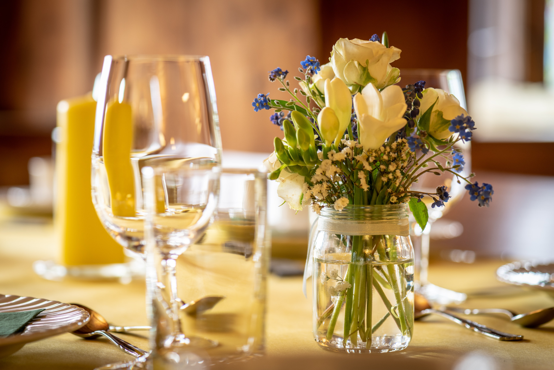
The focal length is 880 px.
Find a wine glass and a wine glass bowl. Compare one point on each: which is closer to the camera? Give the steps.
Wine glass: at (435, 181), depth: about 86.4 cm
Wine glass bowl: at (148, 132), depth: about 65.9 cm
Compare the depths: 65.9 < 86.4
Closer to the camera: wine glass bowl
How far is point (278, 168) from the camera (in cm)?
63.6
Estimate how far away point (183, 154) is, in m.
0.657
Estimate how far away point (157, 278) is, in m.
0.580
